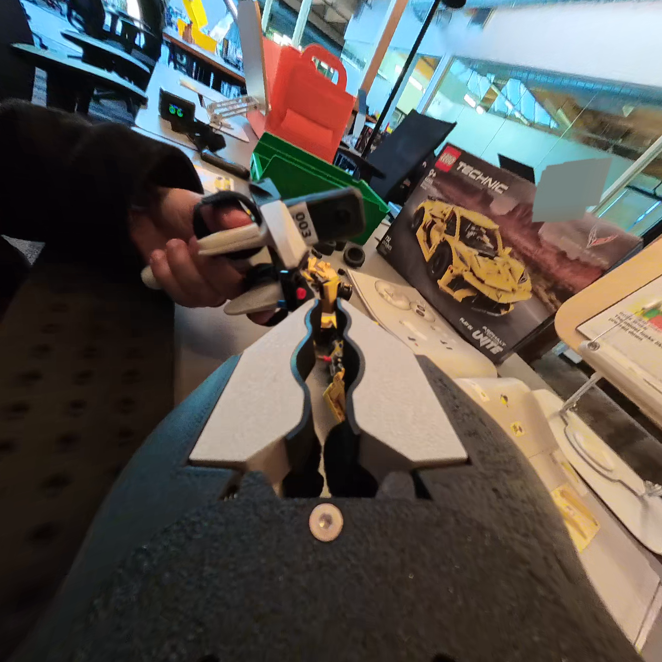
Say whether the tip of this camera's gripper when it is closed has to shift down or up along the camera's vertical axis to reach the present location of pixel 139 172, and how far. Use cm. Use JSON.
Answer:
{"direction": "up", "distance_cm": 10.6}

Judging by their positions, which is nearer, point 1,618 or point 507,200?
point 1,618

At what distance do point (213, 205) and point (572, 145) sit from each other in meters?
5.174

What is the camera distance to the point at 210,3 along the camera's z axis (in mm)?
3057

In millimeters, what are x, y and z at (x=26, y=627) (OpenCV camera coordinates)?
(-113, 109, 103)

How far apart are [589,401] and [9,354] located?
11.754ft

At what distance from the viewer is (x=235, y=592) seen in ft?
0.137

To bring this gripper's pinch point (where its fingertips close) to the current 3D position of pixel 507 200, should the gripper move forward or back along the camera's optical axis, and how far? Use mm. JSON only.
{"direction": "forward", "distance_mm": 344}

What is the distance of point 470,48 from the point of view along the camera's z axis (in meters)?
4.406

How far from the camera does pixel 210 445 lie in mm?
67

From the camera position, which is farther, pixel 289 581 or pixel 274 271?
pixel 274 271

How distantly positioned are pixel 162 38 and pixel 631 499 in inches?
140.25

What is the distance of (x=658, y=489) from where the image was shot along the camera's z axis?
38.4cm

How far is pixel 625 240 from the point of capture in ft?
1.281

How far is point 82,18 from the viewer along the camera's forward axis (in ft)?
7.142

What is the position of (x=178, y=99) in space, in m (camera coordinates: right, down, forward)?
(-0.379, -0.575, 0.689)

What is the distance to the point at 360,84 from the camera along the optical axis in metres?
4.608

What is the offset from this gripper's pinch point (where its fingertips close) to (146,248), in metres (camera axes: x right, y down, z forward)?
(-0.153, -0.053, 0.079)

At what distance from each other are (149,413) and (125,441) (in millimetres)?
21

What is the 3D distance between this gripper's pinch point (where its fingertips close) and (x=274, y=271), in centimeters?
7.9

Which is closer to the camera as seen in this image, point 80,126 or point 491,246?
point 80,126

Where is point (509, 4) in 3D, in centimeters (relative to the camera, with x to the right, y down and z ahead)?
(223.3, -408.5, 347.7)

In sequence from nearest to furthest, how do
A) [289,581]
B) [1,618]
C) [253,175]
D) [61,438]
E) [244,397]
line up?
[289,581] → [244,397] → [1,618] → [61,438] → [253,175]

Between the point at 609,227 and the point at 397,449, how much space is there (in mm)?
543

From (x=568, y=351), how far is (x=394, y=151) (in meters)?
3.338

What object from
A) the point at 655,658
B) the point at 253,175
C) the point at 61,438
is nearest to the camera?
the point at 61,438

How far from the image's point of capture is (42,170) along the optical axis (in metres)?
0.202
